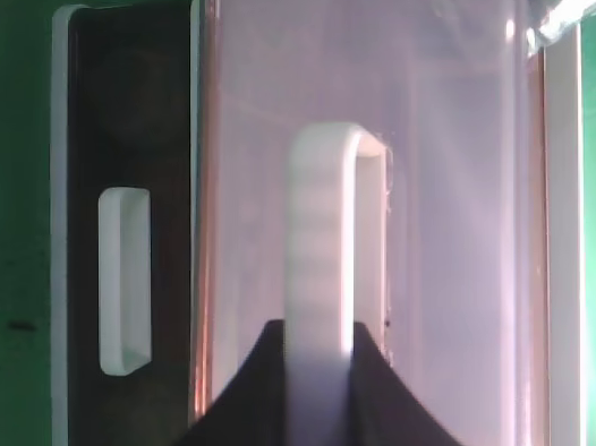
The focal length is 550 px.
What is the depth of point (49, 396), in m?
0.32
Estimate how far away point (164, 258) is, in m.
0.31
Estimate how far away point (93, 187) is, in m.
0.32
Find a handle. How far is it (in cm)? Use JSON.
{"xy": [124, 207], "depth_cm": 29.1}
